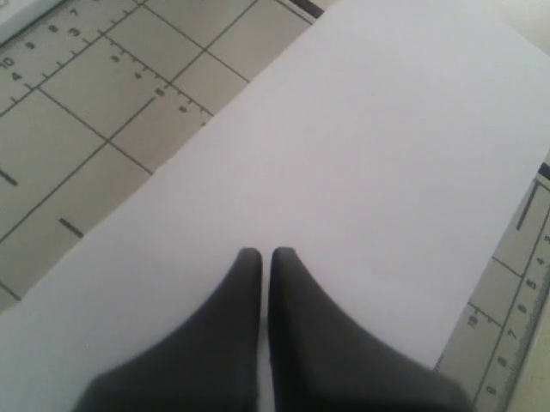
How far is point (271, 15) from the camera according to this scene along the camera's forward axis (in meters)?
0.174

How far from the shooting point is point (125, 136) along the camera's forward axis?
141 millimetres

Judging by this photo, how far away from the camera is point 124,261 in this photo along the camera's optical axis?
12.6 centimetres

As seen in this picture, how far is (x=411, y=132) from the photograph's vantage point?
16.4 centimetres

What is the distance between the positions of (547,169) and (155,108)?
15.3cm

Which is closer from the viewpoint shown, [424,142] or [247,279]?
[247,279]

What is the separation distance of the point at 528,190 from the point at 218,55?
0.128 metres

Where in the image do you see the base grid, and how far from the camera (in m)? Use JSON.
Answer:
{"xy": [86, 112], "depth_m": 0.142}

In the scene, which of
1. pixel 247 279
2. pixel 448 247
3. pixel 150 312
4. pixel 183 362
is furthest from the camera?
pixel 448 247

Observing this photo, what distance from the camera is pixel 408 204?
0.151 meters

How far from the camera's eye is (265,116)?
15.5 cm

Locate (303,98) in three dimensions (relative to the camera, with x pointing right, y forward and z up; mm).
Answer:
(12, 161, 34)

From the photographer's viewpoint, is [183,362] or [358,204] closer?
[183,362]

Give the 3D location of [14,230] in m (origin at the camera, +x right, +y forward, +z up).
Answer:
(-0.075, 0.124, -0.013)

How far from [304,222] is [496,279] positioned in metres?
0.068

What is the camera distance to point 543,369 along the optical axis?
0.136 metres

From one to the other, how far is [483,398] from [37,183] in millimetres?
151

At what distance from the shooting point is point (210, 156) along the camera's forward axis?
0.472 feet

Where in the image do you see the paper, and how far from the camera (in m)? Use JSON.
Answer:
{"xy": [362, 163], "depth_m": 0.154}
